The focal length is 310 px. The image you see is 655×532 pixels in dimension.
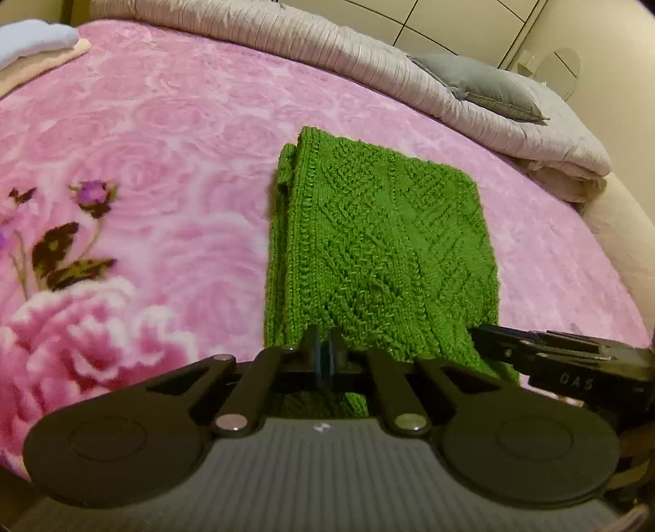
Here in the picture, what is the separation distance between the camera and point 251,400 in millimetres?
68

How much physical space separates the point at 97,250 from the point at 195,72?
0.409 m

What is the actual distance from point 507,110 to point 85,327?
1.126 meters

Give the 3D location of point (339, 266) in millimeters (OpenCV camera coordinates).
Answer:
(11, 3, 190)

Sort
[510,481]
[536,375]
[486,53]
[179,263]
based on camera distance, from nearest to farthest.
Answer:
[510,481]
[536,375]
[179,263]
[486,53]

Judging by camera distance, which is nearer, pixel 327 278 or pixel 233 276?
pixel 327 278

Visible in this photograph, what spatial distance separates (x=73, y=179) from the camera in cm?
18.7

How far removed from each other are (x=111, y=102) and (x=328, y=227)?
1.071ft

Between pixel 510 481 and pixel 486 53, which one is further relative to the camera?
pixel 486 53

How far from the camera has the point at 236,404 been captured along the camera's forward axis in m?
0.066

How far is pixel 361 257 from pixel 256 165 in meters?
0.172

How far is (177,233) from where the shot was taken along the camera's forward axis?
20.7 cm

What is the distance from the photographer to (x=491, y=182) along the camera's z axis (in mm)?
690

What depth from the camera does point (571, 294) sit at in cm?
51.3

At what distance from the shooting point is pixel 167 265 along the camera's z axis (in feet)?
0.615

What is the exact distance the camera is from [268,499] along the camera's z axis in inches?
1.53

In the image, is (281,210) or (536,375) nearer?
(536,375)

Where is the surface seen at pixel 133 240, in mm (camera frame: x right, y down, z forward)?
(-131, -15, 185)

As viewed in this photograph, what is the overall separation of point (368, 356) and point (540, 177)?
1.194m

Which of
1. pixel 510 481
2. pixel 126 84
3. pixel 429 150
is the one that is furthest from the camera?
pixel 429 150

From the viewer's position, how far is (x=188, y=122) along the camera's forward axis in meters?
0.310

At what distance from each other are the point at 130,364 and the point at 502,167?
3.508 ft

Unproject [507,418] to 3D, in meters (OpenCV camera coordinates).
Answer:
(0.043, 0.036, 0.054)
